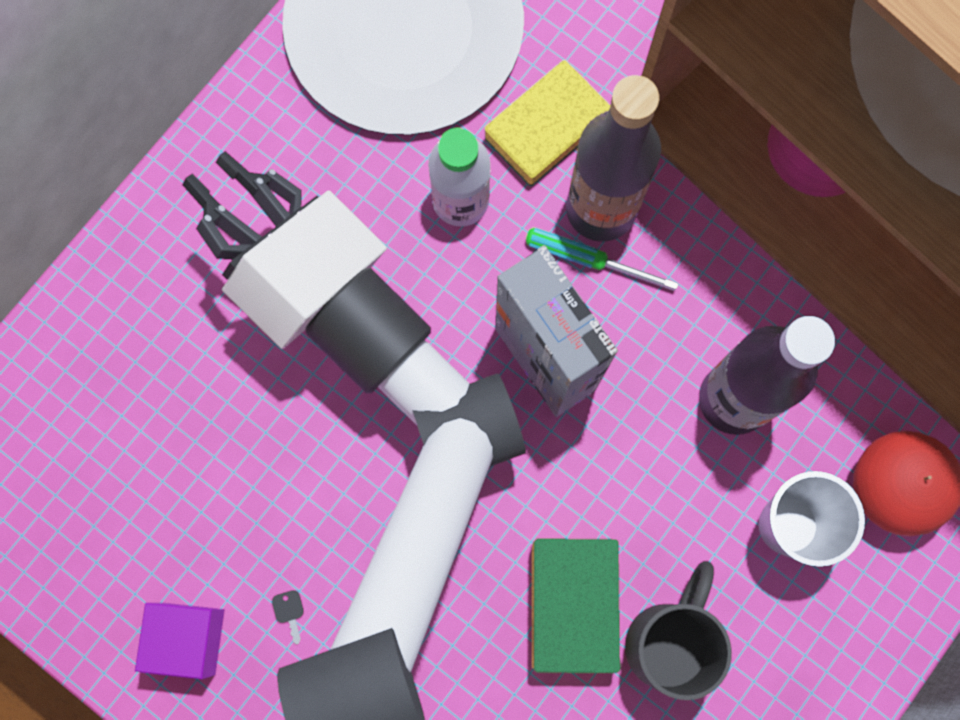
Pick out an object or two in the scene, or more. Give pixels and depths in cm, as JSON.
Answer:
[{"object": "sponge", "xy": [545, 122], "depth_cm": 101.2}, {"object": "bottle", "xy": [615, 163], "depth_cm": 86.2}]

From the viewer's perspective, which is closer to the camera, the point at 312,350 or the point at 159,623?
the point at 159,623

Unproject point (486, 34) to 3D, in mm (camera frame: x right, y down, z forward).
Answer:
(6, -278, 1045)

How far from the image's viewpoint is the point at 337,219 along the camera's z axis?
0.916m

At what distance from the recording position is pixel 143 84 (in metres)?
1.235

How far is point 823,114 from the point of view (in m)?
0.832

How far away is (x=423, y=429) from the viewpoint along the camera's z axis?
886mm

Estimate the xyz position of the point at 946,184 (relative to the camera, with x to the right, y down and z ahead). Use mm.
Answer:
(305, -115, 798)

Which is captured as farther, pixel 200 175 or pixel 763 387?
pixel 200 175

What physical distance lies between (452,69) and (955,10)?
48.9 cm

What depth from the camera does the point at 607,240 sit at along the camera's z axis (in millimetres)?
1017

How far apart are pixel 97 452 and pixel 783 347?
1.805 ft

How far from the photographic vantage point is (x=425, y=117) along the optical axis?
3.365 ft

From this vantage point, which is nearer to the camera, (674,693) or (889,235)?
(674,693)

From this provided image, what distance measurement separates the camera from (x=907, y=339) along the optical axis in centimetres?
99.4

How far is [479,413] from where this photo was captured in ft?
2.915

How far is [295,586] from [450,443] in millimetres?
201

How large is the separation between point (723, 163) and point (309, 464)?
42.4 cm
